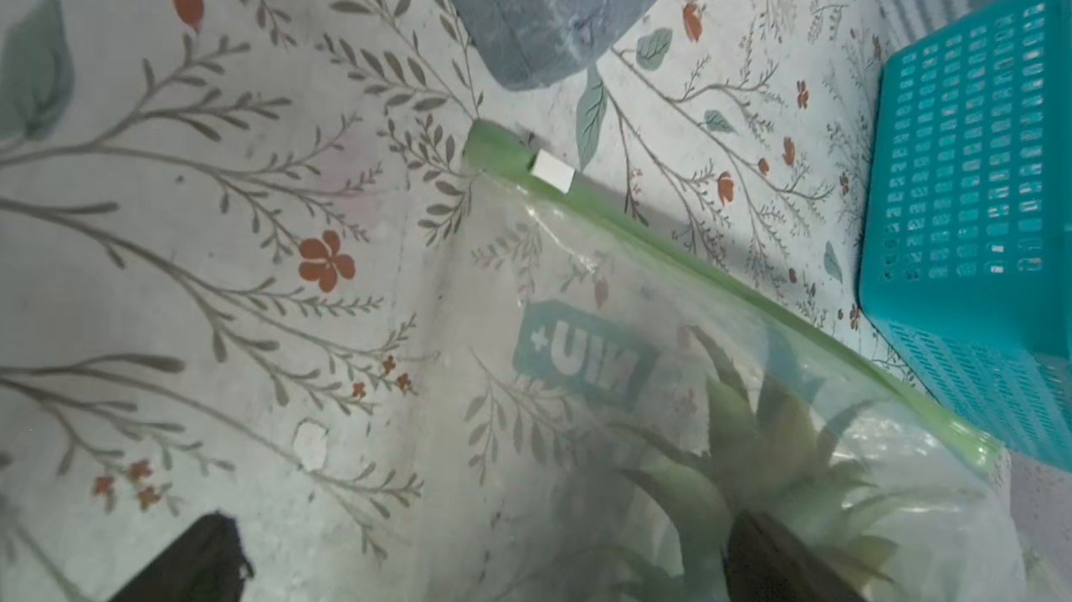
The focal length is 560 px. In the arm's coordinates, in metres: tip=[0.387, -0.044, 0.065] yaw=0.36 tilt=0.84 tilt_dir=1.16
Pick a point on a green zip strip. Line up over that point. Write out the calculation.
Green zip strip: pixel (690, 263)
Going straight down, the gripper lands at: (356, 457)
Offset right in the picture ≈ 0.117 m
Offset up in the picture ≈ 0.047 m
Picture right, in the arm's axes = (cos(yaw), sin(yaw)) = (cos(0.36), sin(0.36)) = (0.936, 0.352)
Picture up, in the arm's axes = (-sin(yaw), cos(yaw)) = (-0.352, 0.936)
Move = offset right · picture right + offset up · picture up = 0.117 · (0.936, 0.352) + 0.047 · (-0.352, 0.936) = (0.093, 0.085) m
New position = tip + move = (0.387, -0.044) + (0.093, 0.085) = (0.480, 0.041) m
Distance to move = √(0.093² + 0.085²) = 0.126 m
Lined up already (within 0.02 m)? 0.126 ≥ 0.02, so no
